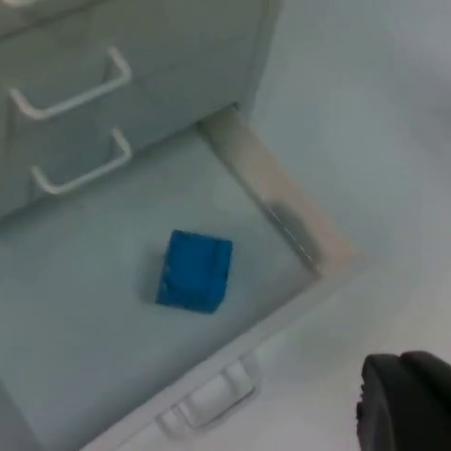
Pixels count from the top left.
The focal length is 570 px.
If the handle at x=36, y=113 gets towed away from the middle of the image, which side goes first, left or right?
left
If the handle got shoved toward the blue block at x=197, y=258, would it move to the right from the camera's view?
yes
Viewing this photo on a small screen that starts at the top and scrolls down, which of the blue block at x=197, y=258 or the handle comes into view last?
the blue block
